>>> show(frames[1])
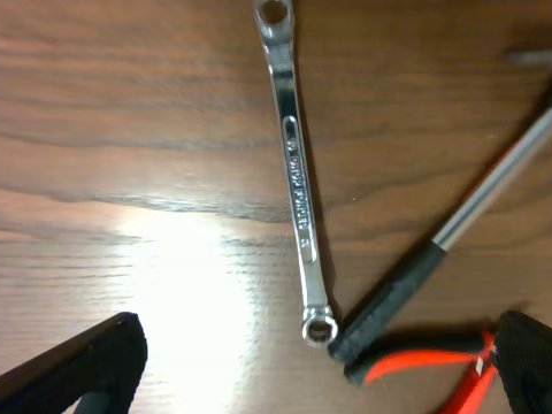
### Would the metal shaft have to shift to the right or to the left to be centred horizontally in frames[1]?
Left.

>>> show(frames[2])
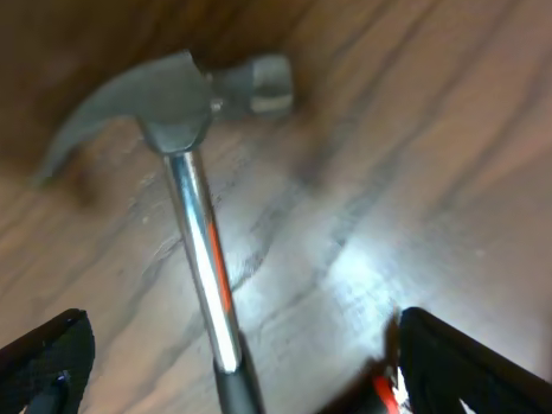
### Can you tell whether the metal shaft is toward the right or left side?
Left.

